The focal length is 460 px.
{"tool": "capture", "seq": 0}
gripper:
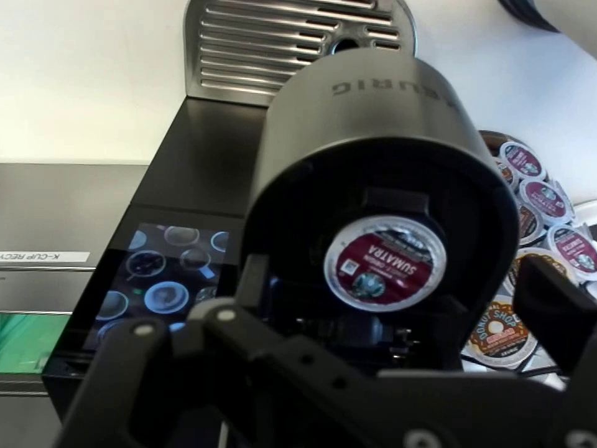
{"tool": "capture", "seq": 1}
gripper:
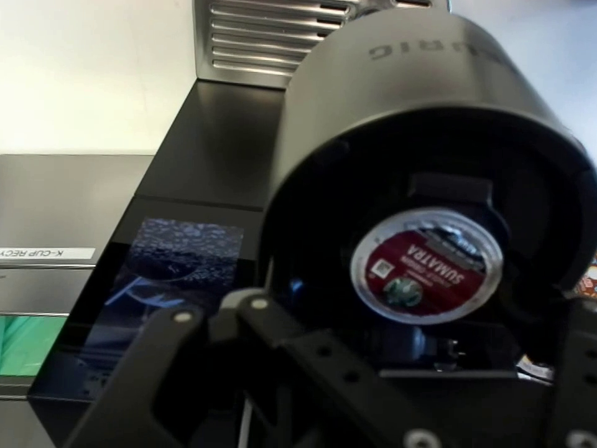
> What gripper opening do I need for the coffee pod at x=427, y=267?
Best guess: 5.0 cm.
